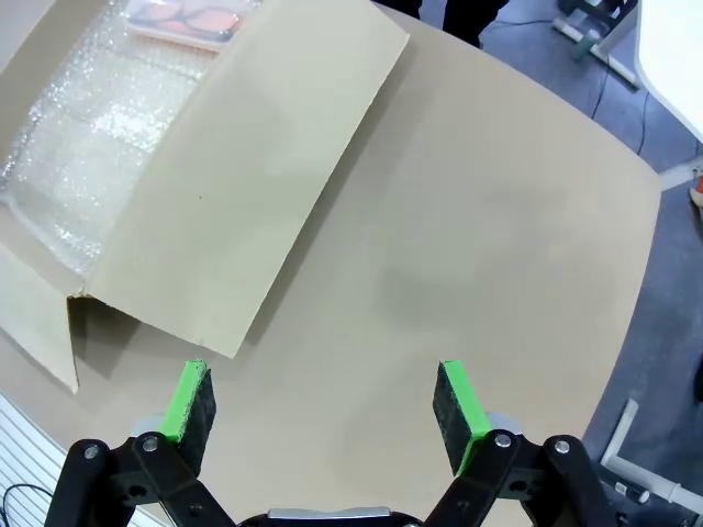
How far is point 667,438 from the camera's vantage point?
120.6 centimetres

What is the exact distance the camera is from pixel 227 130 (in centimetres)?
27.3

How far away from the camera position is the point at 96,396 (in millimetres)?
325

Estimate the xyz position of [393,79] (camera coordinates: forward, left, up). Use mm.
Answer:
(369, -42, 194)

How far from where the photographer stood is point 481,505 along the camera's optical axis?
0.07 meters

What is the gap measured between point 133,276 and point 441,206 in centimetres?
26.7

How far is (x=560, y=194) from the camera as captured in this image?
366 mm

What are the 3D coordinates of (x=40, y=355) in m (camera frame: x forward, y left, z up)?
(0.283, 0.290, -0.078)

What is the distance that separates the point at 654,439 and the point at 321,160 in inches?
68.78

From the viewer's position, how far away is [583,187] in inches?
14.54

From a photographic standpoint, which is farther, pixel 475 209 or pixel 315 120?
pixel 475 209

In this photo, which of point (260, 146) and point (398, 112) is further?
point (398, 112)

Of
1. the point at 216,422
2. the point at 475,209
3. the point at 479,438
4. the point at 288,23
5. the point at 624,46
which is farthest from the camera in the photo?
the point at 624,46

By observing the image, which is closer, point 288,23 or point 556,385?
point 288,23

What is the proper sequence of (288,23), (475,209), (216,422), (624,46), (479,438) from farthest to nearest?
(624,46), (475,209), (216,422), (288,23), (479,438)

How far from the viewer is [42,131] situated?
33.3 cm

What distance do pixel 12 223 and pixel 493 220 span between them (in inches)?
18.46

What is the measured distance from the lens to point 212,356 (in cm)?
33.5

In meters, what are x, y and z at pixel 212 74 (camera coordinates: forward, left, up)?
(0.261, 0.105, 0.148)

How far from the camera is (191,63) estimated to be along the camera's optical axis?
351 millimetres

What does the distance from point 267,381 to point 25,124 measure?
40.2 centimetres

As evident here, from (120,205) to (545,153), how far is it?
1.410 ft

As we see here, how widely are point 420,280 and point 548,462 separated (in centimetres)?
26.5
